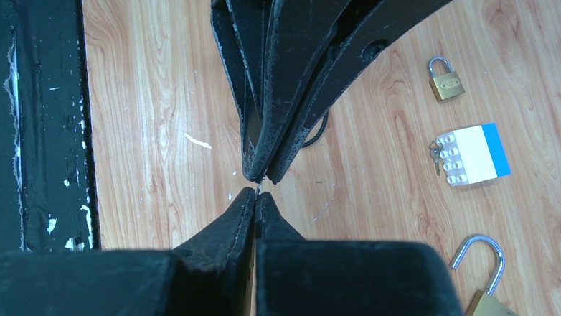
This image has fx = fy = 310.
> How much do the fingers need to go left or right to get in line with the small brass padlock at (445, 83)?
23.0 cm right to line up with the small brass padlock at (445, 83).
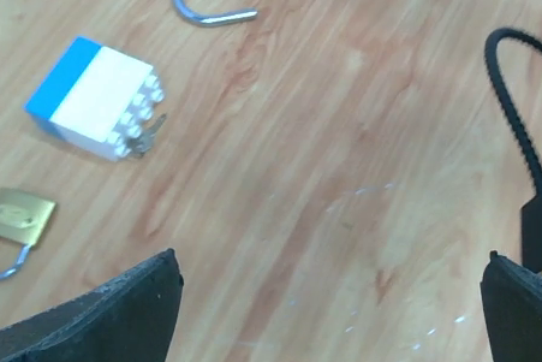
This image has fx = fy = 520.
> How much do the fingers need to go left or right to get in line with the brass padlock at (16, 220)?
20.3 cm left to line up with the brass padlock at (16, 220).
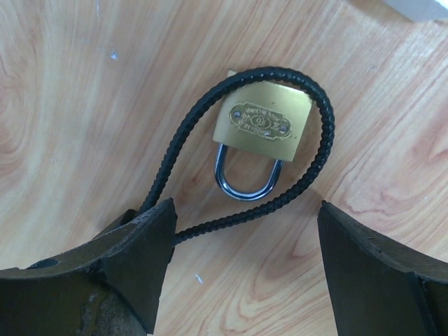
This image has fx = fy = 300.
> How much do the fingers need to go left or right to get in line with the small brass padlock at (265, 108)?
0.8 cm right to line up with the small brass padlock.
